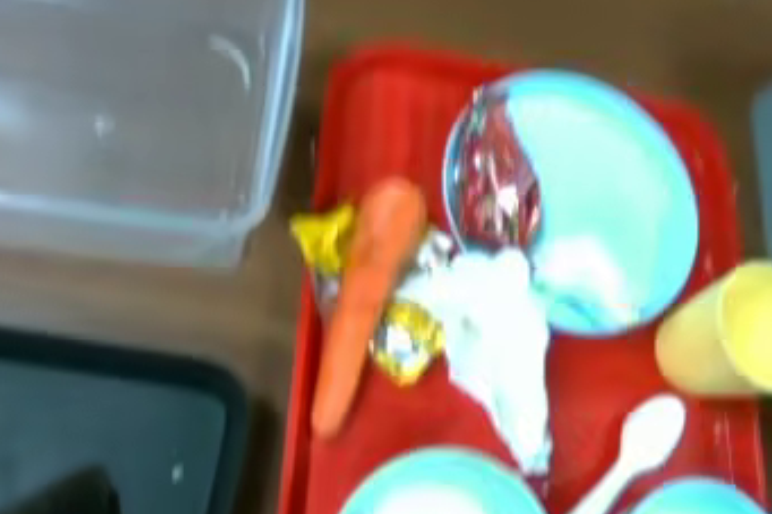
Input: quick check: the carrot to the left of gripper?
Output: Yes.
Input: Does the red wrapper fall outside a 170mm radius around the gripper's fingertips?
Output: Yes.
